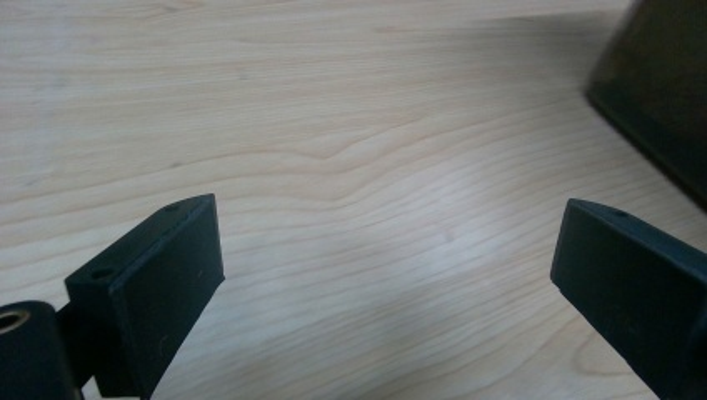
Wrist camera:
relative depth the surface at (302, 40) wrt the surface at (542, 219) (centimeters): 7.1
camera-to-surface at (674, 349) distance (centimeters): 6.2
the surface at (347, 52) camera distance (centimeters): 22.9
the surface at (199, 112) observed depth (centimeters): 18.2
